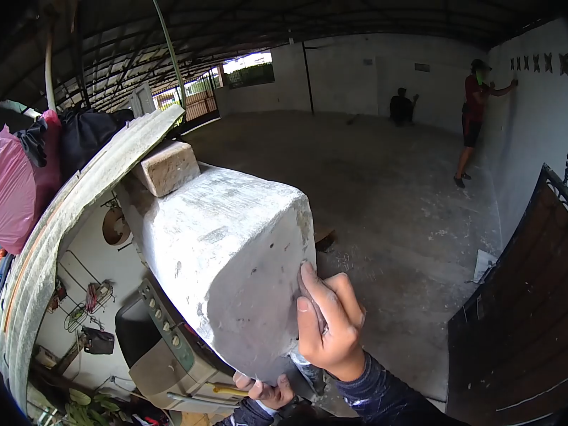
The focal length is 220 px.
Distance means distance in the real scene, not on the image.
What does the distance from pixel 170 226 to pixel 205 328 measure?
9.0 cm

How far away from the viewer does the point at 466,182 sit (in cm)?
224.5

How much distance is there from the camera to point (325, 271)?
1688 mm

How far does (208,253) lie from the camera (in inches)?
5.47

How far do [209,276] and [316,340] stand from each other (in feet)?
0.454

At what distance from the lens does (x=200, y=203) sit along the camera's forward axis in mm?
183

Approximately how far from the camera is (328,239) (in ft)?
6.331

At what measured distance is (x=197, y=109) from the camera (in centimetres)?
702.4

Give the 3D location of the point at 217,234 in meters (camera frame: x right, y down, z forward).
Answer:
(-0.046, 0.015, 0.147)

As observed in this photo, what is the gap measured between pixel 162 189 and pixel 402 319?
1714 mm

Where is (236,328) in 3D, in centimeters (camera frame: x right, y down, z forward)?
(-4.1, 9.7, 16.2)

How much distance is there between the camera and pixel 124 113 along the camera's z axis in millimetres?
457

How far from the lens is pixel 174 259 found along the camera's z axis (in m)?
0.145

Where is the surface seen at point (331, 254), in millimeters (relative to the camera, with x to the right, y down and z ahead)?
(398, 353, 1804)

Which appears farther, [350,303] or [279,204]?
[350,303]

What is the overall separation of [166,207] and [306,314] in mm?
176

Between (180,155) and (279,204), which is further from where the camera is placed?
(180,155)

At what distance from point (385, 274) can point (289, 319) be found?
5.222 ft

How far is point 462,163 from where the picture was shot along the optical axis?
2.150 m

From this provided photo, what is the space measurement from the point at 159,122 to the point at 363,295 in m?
1.648
